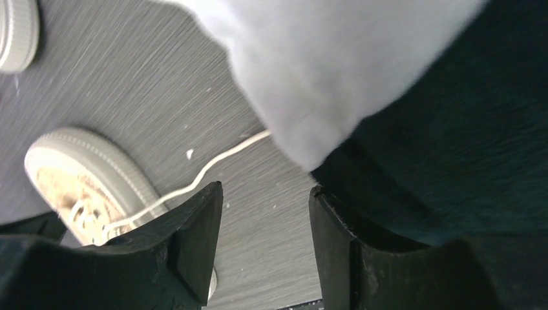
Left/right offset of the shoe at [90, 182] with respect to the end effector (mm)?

I'd say 172 mm to the left.

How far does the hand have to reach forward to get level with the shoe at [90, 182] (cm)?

The shoe at [90, 182]: 7.4 cm.

